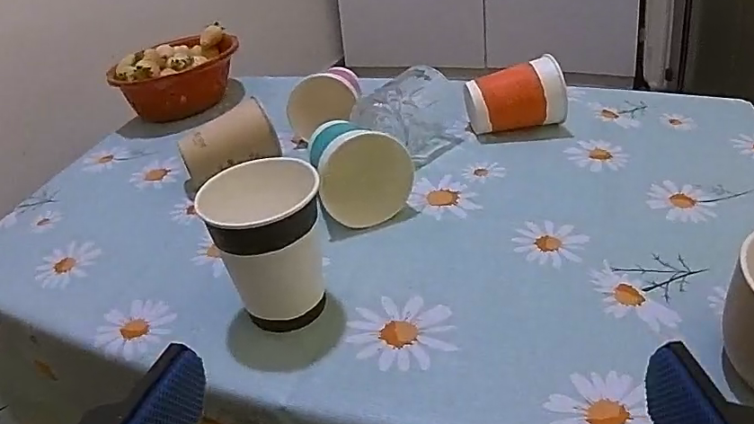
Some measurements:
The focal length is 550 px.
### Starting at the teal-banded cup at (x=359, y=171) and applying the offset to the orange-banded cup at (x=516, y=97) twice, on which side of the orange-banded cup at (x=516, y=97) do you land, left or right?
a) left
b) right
b

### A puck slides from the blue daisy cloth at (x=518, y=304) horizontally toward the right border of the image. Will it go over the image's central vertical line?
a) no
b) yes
a

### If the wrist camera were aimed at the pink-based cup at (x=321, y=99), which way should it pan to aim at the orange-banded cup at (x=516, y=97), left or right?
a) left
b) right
b

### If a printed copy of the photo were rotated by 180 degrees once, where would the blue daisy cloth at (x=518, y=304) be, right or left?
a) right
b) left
b

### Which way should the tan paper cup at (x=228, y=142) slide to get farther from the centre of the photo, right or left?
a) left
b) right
a

